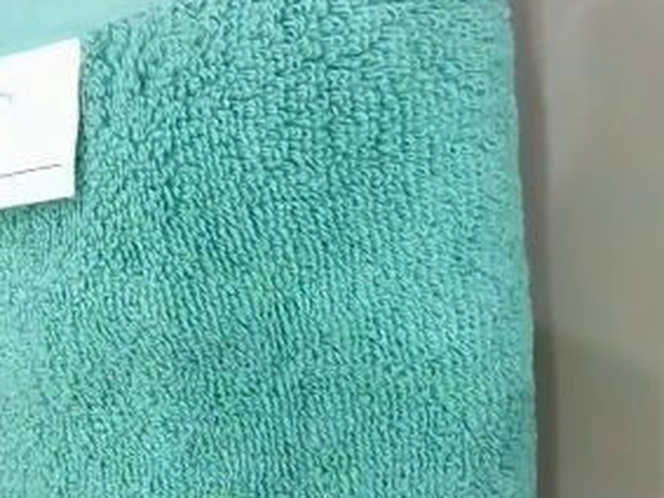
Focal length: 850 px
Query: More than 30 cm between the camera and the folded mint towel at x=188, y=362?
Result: No.
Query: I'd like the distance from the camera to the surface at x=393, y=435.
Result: Measured from the camera, the surface at x=393, y=435 is 14.1 cm away.
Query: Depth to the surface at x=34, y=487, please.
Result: In this image, the depth of the surface at x=34, y=487 is roughly 15.7 cm.
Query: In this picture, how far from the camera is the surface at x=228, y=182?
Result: The range from the camera to the surface at x=228, y=182 is 13.8 cm.
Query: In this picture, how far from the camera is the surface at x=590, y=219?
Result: Relative to the camera, the surface at x=590, y=219 sits at a depth of 15.0 cm.
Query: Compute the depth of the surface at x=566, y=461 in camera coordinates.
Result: In this image, the depth of the surface at x=566, y=461 is roughly 15.8 cm.
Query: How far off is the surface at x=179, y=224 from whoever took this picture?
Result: The camera sees the surface at x=179, y=224 at a depth of 14.1 cm.
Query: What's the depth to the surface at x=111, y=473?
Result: The surface at x=111, y=473 is at a depth of 15.1 cm.
